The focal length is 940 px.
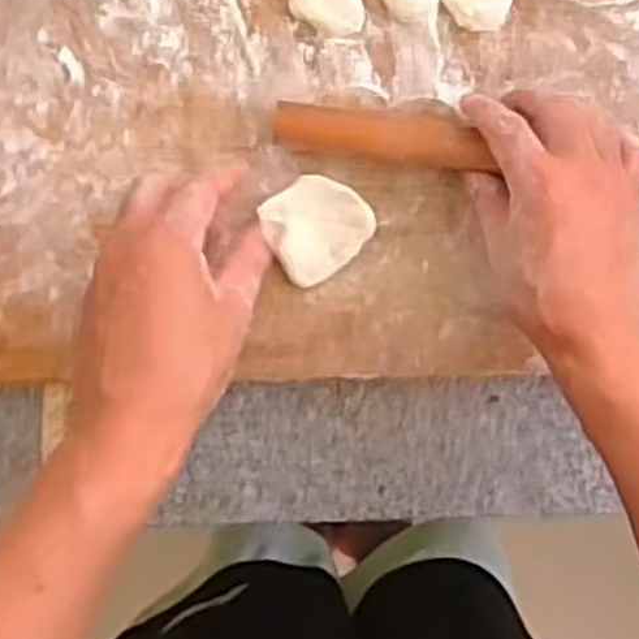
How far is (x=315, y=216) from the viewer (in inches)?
21.10

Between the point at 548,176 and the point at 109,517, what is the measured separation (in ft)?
0.83

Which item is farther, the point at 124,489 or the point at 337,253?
the point at 337,253

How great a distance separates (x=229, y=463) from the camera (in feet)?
1.89

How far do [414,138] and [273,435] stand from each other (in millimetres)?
192

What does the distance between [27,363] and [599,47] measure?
37.4 centimetres

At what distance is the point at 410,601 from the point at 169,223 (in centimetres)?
44.6

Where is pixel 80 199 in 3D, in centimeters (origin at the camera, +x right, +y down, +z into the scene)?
(-13.2, -6.9, 54.0)

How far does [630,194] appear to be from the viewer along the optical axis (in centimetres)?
48.7

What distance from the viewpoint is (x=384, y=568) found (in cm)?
89.0

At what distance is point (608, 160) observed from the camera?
1.587 feet

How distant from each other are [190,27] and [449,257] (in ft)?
0.65

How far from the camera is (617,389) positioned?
44.7 cm

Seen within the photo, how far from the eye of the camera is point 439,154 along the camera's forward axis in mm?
512

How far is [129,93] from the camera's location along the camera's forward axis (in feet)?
1.75

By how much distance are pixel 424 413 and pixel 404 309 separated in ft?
0.23

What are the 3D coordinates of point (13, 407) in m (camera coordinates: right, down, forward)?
(-0.170, 0.046, 0.571)

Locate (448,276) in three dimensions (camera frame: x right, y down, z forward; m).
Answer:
(0.075, -0.025, 0.543)

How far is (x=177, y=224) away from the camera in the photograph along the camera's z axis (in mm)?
456
